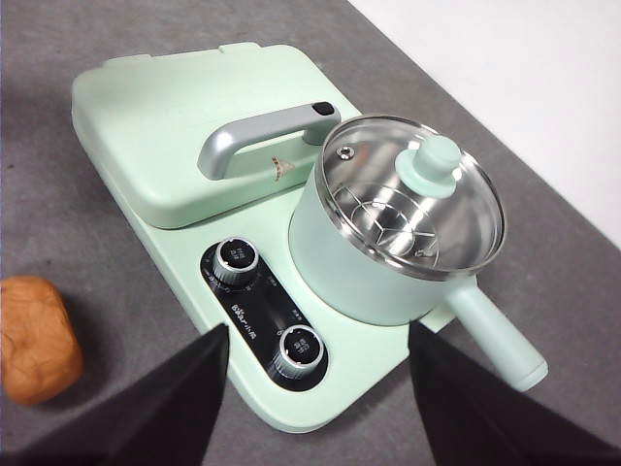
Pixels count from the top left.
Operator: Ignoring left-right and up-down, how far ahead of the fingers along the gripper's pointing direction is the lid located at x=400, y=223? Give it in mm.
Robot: approx. 268 mm
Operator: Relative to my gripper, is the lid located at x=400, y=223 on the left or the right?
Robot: right
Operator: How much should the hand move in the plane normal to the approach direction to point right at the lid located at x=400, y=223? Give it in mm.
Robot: 74 mm right, 65 mm down
